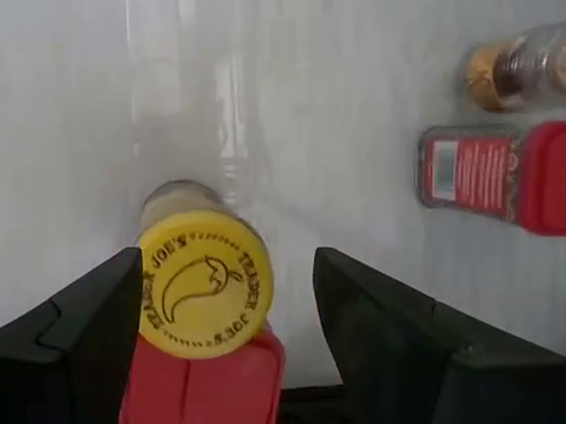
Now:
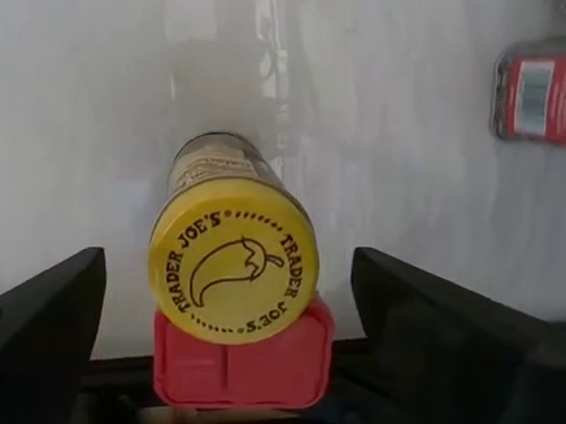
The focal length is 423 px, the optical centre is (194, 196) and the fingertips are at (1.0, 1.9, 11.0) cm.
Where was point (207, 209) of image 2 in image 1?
[175, 233]
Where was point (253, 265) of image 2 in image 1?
[217, 280]
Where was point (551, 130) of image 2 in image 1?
[458, 197]
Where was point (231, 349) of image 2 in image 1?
[195, 365]
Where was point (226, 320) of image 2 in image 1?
[195, 334]
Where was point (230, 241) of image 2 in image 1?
[195, 260]
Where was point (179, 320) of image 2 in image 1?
[153, 337]
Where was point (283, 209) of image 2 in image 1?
[240, 231]
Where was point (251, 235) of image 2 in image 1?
[213, 254]
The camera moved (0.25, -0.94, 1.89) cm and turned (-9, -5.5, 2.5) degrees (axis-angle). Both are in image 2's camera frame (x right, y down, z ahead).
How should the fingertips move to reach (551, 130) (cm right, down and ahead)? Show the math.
Same point in image 1: (458, 197)
Lens distortion: small
Corrected for the turn = (458, 197) rotated by (9, 5.5, -2.5) degrees = (521, 114)
Parallax in x = 521 - 551 = -30 px
Pixels from centre = 521 - 194 = 327 px
Depth = (focal length * move right - pixels from centre * move ahead) / parallax = (423 * 0.25 - 327 * 1.89) / (-30) = (105.75 - 618.03) / (-30) = -512.28 / (-30) = 17.1 cm
Right of the camera: about 14.6 cm
Down from the camera: about -2.7 cm
From the fingertips = (right, down, depth) - fingertips = (14.6, -2.7, 17.1) - (1.0, 1.9, 11.0) = (13.6, -4.6, 6.1) cm
Would the fingertips close on that exact spot? no
